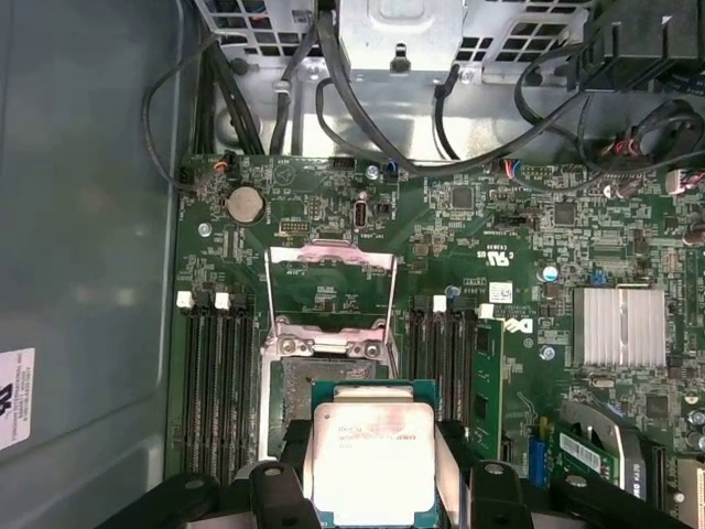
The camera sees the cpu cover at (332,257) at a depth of 0.245 m.
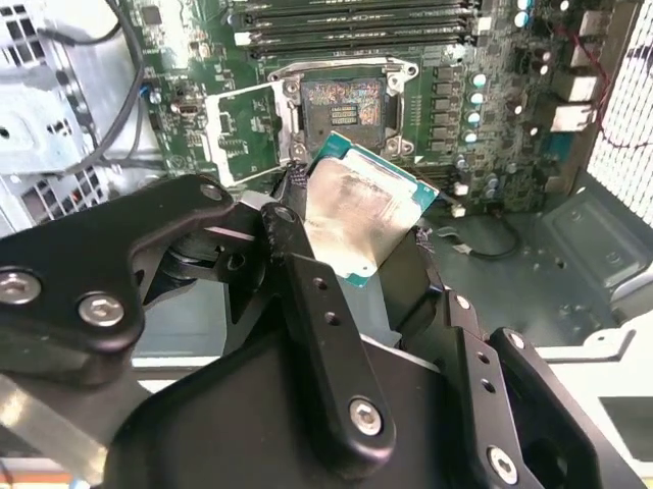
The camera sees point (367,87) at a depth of 0.278 m.
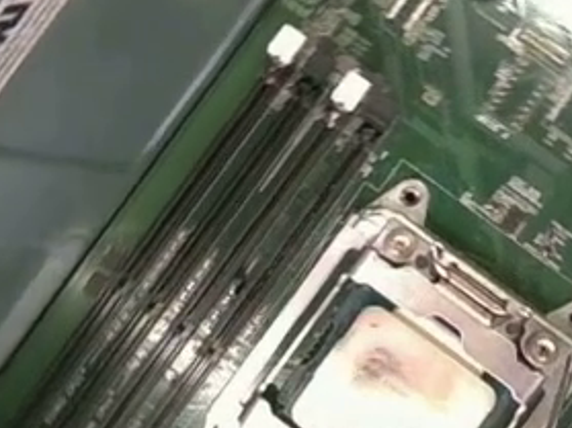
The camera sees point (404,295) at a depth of 0.215 m.
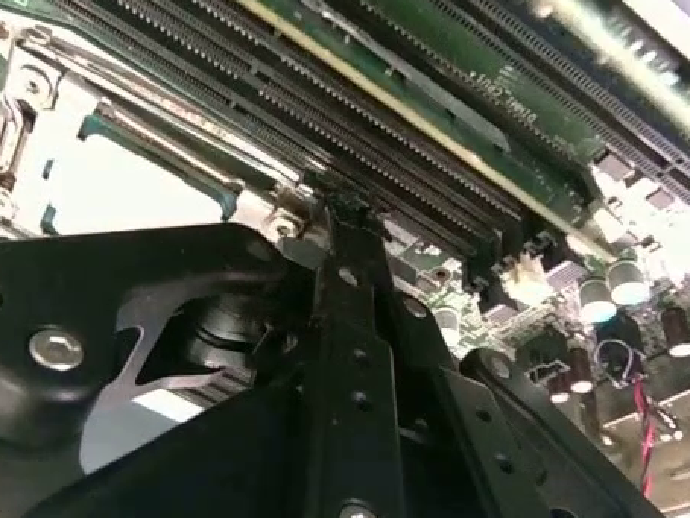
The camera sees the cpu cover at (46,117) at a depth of 0.140 m.
